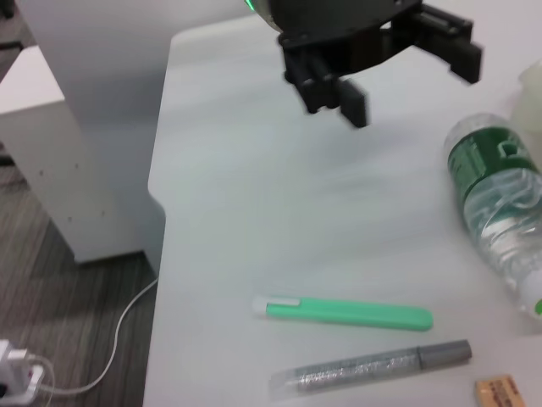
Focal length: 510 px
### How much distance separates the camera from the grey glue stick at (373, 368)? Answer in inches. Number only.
12.9

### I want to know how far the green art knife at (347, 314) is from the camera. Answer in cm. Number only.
36.3

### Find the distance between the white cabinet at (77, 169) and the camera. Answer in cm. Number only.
137.7

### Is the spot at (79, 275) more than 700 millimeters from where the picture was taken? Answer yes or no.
Yes

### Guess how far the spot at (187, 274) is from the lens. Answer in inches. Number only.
16.9

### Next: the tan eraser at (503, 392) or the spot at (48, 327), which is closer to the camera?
tan eraser at (503, 392)

